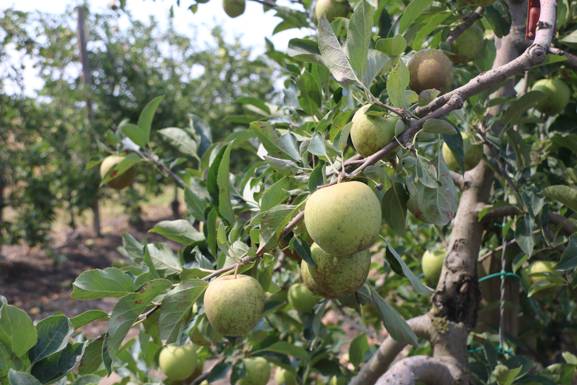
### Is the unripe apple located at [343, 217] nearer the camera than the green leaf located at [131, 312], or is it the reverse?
The unripe apple

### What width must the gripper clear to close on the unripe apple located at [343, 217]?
7.5 cm

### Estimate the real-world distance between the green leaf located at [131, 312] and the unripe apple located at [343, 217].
27.0 cm

